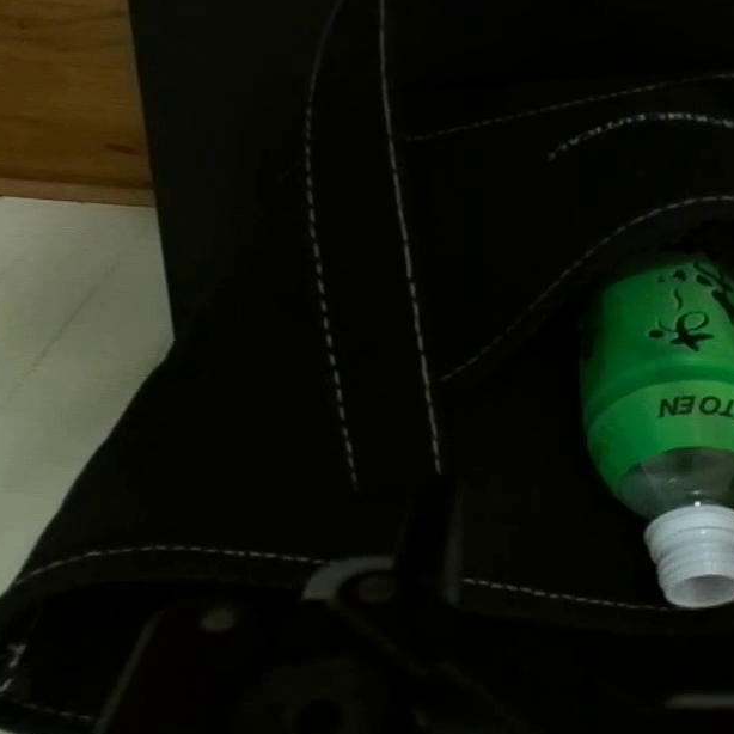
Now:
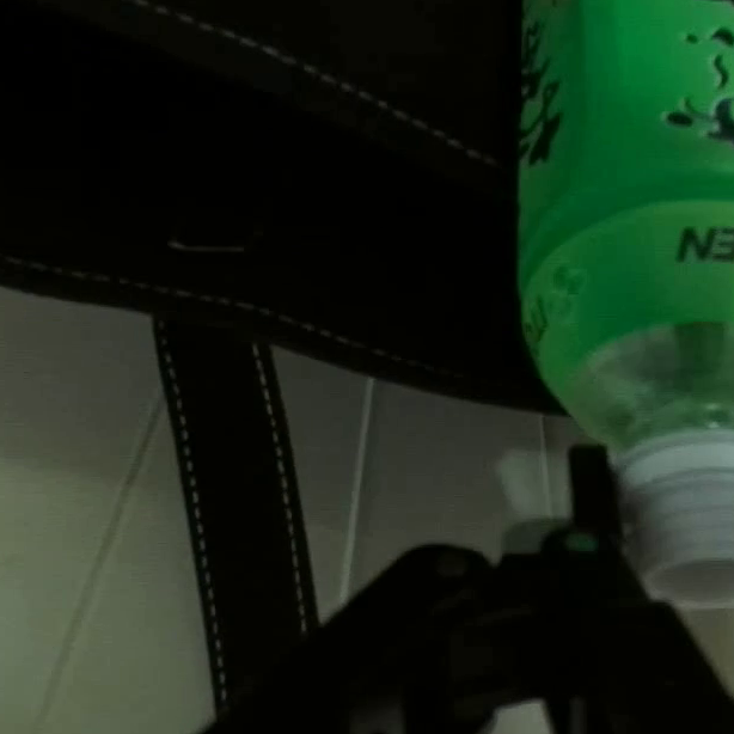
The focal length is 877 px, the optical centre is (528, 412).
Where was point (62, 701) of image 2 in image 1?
out of view
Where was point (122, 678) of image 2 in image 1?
out of view
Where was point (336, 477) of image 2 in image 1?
out of view
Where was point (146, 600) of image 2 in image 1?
out of view
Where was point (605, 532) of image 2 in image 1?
on the gripper
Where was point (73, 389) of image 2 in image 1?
out of view
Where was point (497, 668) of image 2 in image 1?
on the gripper
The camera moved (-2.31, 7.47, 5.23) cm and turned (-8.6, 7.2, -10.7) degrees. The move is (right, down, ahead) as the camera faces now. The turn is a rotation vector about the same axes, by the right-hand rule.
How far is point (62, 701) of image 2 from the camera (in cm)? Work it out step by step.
Same point in image 1: out of view, so can't triangulate
Estimated depth: about 26.0 cm
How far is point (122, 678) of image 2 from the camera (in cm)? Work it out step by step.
Same point in image 1: out of view, so can't triangulate
Estimated depth: about 27.1 cm
